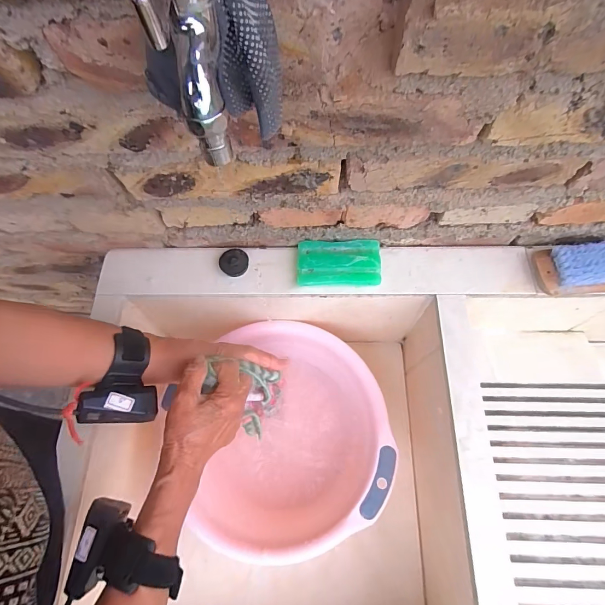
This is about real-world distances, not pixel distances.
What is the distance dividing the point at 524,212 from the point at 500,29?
0.24 m

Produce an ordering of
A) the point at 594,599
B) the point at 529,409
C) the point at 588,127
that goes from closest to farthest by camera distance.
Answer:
the point at 588,127
the point at 594,599
the point at 529,409

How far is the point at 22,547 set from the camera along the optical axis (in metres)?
0.28

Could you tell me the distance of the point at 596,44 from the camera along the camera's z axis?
0.24m

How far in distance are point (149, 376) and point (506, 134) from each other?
1.354 feet

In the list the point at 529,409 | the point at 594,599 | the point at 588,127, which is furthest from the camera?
the point at 529,409

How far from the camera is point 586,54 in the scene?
0.816 ft

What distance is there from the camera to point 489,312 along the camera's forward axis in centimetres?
50.5

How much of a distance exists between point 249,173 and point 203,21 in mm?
211

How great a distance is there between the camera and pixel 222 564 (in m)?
0.51

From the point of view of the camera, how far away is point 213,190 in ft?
1.25

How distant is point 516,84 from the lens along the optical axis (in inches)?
10.77

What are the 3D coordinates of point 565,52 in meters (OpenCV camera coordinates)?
(0.177, -0.169, 0.247)

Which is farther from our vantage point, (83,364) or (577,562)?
(577,562)

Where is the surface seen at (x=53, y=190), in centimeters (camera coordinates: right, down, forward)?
(-26.4, -11.9, 38.8)

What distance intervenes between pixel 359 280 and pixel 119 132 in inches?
11.48

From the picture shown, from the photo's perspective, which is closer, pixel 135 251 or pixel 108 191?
pixel 108 191

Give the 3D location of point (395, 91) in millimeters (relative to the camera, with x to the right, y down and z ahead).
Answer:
(71, -160, 277)

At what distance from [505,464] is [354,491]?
0.19 m

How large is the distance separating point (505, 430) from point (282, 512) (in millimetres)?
316

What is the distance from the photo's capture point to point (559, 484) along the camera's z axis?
1.432 ft

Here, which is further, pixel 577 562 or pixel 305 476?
pixel 305 476

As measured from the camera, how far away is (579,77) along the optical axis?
26.7cm
